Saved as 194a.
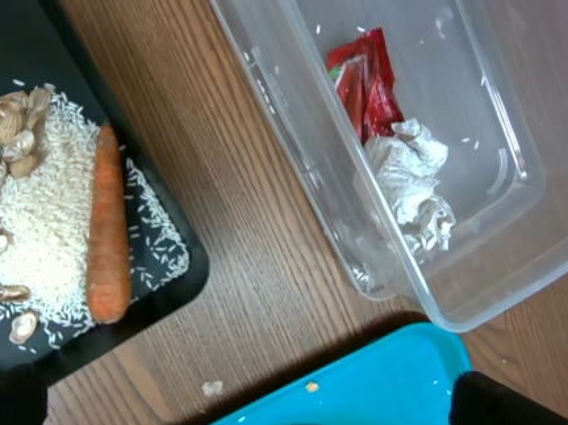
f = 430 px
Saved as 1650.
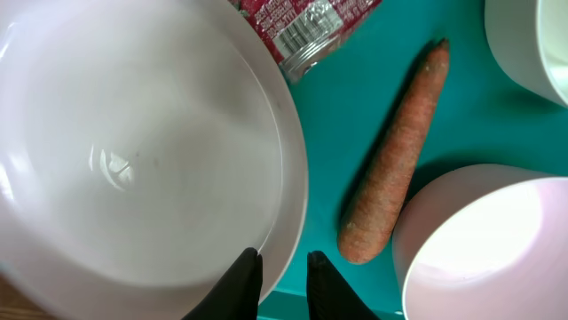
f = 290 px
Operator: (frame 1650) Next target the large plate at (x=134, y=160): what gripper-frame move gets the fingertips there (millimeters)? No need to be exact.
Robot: To touch the large plate at (x=134, y=160), the robot must shift its gripper 85 millimetres to the left, 0 millimetres up and 76 millimetres forward.
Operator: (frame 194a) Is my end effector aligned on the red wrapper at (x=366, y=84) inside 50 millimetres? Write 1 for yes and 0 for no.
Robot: 0
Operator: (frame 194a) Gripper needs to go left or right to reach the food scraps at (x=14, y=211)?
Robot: To reach the food scraps at (x=14, y=211), the hand has to go left.
